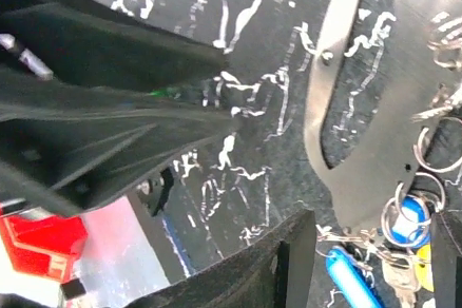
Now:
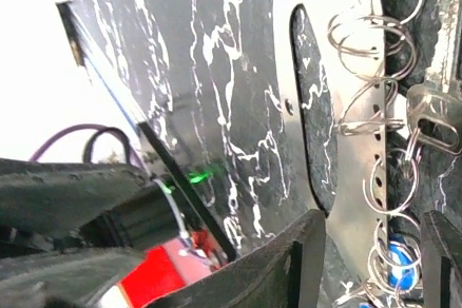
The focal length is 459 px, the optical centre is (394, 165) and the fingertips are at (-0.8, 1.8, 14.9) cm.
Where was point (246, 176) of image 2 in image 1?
[229, 105]
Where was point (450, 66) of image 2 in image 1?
out of view
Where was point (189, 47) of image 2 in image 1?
out of view
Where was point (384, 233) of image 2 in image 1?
[403, 192]
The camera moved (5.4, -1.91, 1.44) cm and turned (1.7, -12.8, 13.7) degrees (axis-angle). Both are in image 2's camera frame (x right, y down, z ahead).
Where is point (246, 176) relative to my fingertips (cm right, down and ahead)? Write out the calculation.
Same point in image 1: (229, 105)
Lens distortion: small
Without the rotation = (229, 105) rotated by (-1.7, 12.8, -13.7) degrees = (330, 148)
Parallax in x = 330 - 246 = 84 px
Pixels from centre = 330 - 394 = -64 px
Depth = (focal length · move right - pixels from centre · move ahead) / parallax = (459 · 5.4 - (-64) · 1.44) / 84 = (2478.6 - (-92.16)) / 84 = 2570.76 / 84 = 30.6 cm
Right of the camera = (x - centre x) · depth / focal length = (246 - 394) · 30.6 / 459 = -9.9 cm
Down from the camera = (y - centre y) · depth / focal length = (176 - 165) · 30.6 / 459 = 0.7 cm
From the fingertips = (right, down, depth) - fingertips = (-9.9, 0.7, 30.6) - (-0.8, 1.8, 14.9) = (-9.1, -1.1, 15.7) cm
Would closing now pinch that exact spot? no
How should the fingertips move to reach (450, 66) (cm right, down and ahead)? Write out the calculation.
Same point in image 1: out of view, so can't triangulate
Estimated depth ≈ 13.0 cm
Right of the camera = (x - centre x) · depth / focal length = (450 - 394) · 13.0 / 459 = 1.6 cm
Down from the camera = (y - centre y) · depth / focal length = (66 - 165) · 13.0 / 459 = -2.8 cm
From the fingertips = (right, down, depth) - fingertips = (1.6, -2.8, 13.0) - (-0.8, 1.8, 14.9) = (2.4, -4.6, -1.9) cm
Would closing now pinch that exact spot? no
